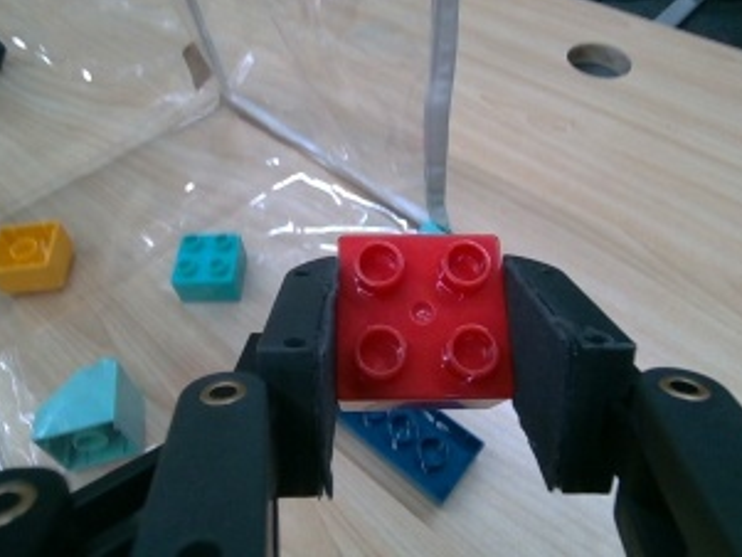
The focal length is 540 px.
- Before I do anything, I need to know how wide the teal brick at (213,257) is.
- That'd be about 1.3in.
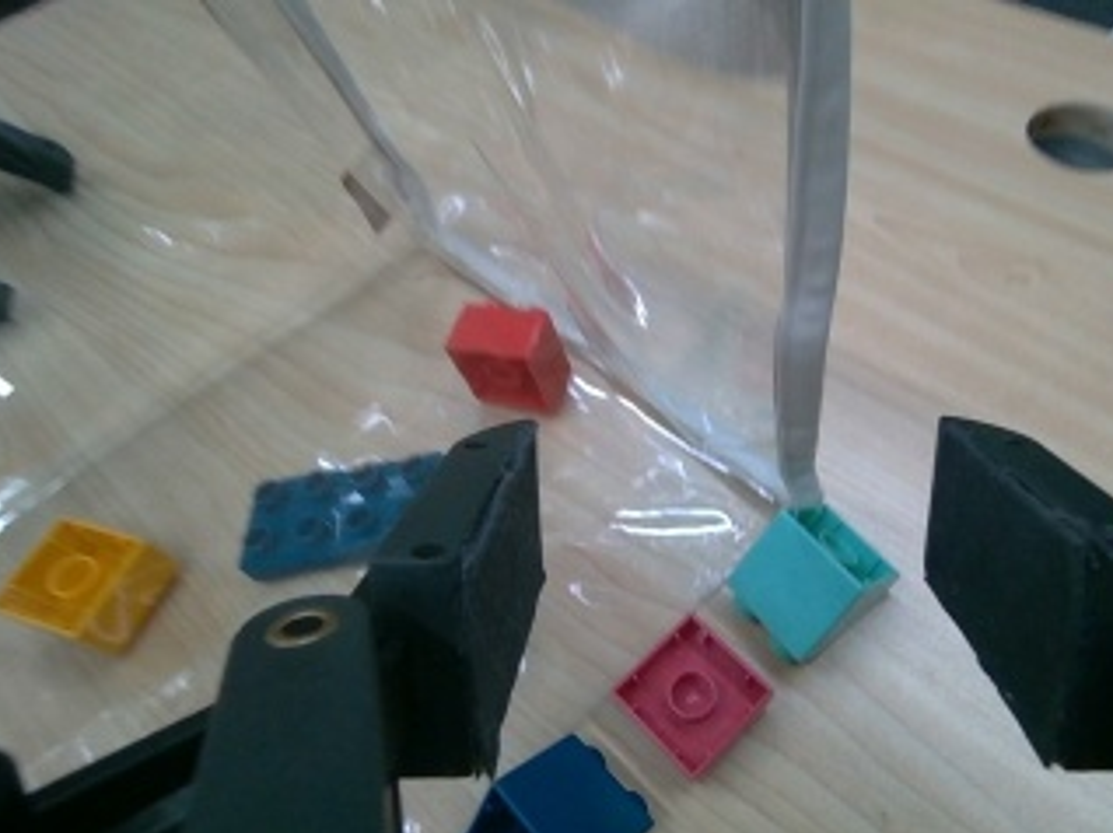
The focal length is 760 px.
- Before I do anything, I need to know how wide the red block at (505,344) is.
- That'd be about 1.5in.
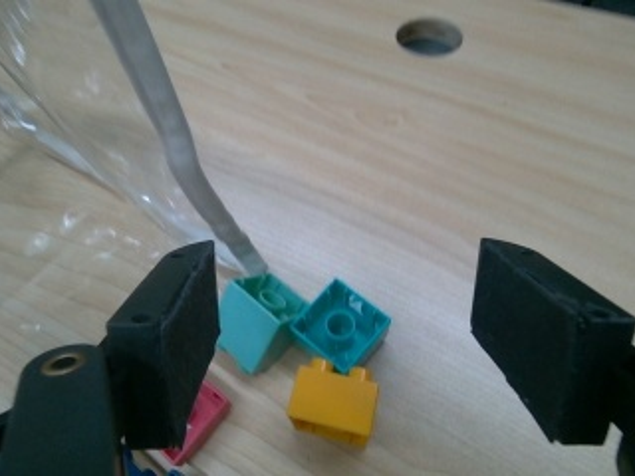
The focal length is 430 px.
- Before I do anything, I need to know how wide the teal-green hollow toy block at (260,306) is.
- That'd be about 1.6in.
